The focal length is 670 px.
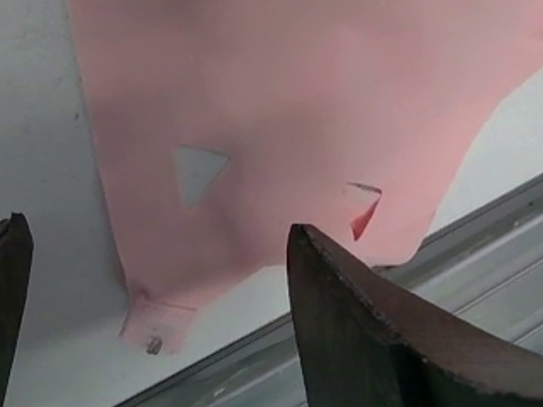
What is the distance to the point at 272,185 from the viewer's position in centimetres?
18.9

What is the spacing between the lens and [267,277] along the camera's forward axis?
7.82 inches

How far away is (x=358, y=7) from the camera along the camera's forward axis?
7.30 inches

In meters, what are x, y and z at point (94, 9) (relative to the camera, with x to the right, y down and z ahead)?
(-0.041, -0.045, 0.147)

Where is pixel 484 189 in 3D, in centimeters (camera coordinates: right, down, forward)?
(7.2, -0.5, 23.7)

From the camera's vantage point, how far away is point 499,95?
8.91 inches

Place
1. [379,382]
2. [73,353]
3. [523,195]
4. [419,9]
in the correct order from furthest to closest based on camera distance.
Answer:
[523,195] > [419,9] > [73,353] > [379,382]

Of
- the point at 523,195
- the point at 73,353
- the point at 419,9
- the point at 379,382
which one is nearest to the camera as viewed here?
the point at 379,382

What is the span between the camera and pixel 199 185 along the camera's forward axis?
0.177m

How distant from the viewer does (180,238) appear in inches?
7.04

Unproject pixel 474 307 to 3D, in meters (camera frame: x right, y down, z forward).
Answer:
(0.072, 0.037, 0.254)

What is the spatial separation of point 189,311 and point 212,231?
0.024 meters

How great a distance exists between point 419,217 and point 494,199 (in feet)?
0.112

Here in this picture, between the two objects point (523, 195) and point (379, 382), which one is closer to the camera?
point (379, 382)

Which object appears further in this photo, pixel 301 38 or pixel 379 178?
pixel 379 178

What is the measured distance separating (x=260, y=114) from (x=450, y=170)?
0.252 ft

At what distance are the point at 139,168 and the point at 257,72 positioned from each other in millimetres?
40

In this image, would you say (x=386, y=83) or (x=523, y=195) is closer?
(x=386, y=83)

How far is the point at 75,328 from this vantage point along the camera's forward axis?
6.72 inches

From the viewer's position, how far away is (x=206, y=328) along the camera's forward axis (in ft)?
0.633

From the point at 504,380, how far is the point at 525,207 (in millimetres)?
195

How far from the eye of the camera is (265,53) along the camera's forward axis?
0.573ft
